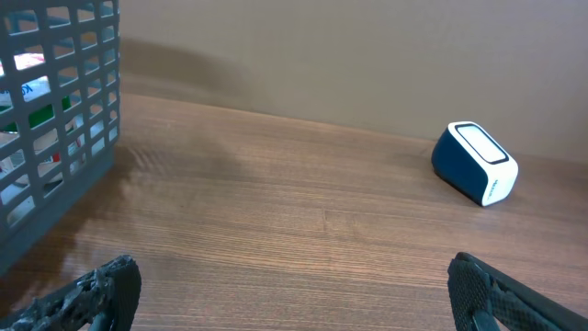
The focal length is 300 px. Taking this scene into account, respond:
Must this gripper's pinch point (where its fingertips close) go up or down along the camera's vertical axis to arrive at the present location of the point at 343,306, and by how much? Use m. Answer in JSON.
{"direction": "down", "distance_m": 0.094}

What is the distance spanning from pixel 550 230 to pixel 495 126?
10.53 inches

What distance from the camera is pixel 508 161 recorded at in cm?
46.1

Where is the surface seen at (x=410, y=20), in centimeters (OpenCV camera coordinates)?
(20.2, -25.5, 51.8)

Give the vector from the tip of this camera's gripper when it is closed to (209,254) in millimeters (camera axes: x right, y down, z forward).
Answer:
(-83, 53, 200)

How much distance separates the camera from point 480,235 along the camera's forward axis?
1.295 ft

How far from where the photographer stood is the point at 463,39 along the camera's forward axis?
533 mm

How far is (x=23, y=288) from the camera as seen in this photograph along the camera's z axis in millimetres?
236

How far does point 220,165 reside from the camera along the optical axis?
430 millimetres

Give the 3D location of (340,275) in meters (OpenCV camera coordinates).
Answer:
(0.046, 0.110, 0.301)

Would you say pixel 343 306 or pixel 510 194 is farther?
pixel 510 194

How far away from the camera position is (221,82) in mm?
582

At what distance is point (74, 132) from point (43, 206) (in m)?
0.074

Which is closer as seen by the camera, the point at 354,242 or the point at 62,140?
the point at 62,140

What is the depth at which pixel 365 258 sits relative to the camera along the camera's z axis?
1.069 ft

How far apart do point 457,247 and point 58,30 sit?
460 millimetres

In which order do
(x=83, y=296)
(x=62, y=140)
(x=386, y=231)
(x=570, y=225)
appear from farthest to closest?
(x=570, y=225) → (x=386, y=231) → (x=62, y=140) → (x=83, y=296)

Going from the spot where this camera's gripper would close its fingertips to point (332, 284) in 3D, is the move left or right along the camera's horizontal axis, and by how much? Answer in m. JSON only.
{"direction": "right", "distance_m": 0.037}

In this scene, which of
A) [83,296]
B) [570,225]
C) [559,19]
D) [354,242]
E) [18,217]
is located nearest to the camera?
[83,296]

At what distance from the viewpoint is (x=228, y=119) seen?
557 mm

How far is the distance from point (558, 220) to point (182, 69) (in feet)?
2.264

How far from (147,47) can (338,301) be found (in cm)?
54.0

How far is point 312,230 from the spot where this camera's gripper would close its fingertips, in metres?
0.259

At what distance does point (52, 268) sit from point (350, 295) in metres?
0.265

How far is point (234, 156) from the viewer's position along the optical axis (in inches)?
17.83

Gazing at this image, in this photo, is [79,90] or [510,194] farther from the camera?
[510,194]

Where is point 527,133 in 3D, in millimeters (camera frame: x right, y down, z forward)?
(502, -70, 636)
